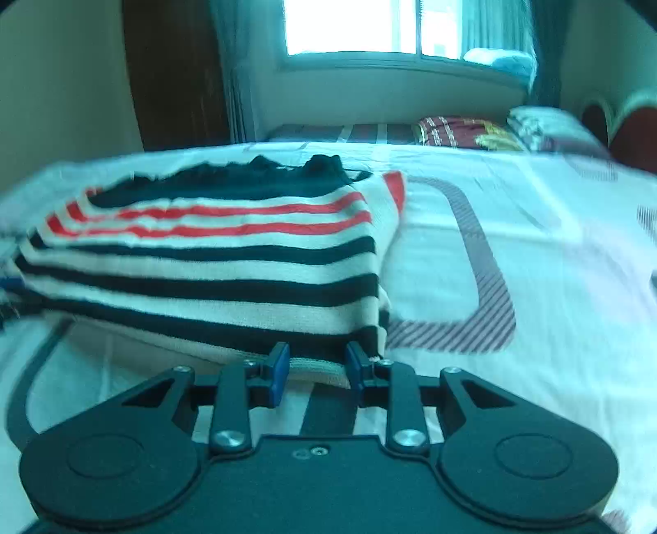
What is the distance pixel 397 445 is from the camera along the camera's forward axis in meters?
0.056

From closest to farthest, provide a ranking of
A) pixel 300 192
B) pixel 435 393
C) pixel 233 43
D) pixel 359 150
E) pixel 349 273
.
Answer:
pixel 435 393 < pixel 349 273 < pixel 300 192 < pixel 359 150 < pixel 233 43

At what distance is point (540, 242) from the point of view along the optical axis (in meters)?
0.237

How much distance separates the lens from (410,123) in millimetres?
1635

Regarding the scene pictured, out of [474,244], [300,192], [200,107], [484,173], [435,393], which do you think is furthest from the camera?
[200,107]

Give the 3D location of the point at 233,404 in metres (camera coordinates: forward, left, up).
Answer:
(0.071, 0.023, -0.032)

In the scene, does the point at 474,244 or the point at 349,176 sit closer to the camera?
the point at 474,244

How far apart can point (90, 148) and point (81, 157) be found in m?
0.092

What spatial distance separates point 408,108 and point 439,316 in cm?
180.6

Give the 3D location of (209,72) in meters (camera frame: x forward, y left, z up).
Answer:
(1.540, 0.741, 1.356)

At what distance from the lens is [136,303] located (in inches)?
7.69

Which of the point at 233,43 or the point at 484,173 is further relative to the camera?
the point at 233,43

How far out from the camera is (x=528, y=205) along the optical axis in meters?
0.289

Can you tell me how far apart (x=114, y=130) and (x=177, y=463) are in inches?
95.93

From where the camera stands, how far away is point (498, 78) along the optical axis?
133.6 centimetres

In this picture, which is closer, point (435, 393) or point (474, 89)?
point (435, 393)

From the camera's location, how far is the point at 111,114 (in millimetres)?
1545

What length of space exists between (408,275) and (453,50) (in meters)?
2.266

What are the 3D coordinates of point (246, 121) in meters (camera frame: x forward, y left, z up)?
(1.656, 0.473, 0.982)

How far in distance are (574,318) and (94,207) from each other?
0.549 meters

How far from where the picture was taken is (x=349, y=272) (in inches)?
7.70

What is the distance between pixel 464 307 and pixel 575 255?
0.515 ft

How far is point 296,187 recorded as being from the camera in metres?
0.313
